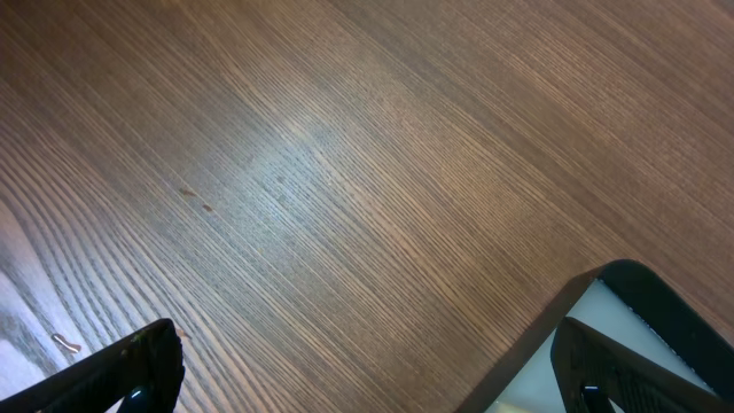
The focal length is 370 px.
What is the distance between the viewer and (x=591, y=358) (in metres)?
0.079

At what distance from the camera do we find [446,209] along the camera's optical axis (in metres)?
0.276

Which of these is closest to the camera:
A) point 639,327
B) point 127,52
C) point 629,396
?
point 629,396

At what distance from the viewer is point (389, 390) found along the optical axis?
0.795 ft

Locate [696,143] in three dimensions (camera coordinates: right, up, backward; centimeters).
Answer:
(27.3, 5.3, -30.5)

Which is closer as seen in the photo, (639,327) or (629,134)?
(639,327)

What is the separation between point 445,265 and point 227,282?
15.1cm

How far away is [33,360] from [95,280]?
0.188 ft

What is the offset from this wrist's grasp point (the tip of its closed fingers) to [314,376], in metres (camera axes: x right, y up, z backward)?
(-0.033, -0.076, -0.146)

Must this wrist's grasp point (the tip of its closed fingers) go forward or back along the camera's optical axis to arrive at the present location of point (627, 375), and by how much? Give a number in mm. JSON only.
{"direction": "back", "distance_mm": 27}

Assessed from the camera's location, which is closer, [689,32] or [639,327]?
[639,327]

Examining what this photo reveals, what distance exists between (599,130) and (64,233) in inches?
16.05

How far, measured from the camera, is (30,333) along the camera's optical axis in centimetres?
23.6

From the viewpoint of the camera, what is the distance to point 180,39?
11.60 inches

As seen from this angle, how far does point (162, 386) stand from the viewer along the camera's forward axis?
87 mm

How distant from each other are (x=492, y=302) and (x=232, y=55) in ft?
0.894

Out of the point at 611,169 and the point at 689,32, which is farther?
the point at 689,32

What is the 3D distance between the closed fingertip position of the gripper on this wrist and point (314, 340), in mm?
164

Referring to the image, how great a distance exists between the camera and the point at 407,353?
249 millimetres

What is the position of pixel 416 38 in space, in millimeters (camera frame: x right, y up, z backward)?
(41, 142, -311)

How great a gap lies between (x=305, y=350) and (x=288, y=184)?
0.379ft

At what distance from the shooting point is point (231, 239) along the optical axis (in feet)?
0.850

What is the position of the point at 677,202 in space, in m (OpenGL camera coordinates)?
(0.245, 0.004, -0.291)

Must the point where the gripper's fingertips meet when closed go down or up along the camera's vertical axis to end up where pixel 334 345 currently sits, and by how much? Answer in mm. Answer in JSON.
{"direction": "down", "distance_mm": 58}

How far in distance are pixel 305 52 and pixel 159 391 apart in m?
0.272

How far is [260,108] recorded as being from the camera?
28.5cm

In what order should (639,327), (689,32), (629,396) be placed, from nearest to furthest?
(629,396) < (639,327) < (689,32)
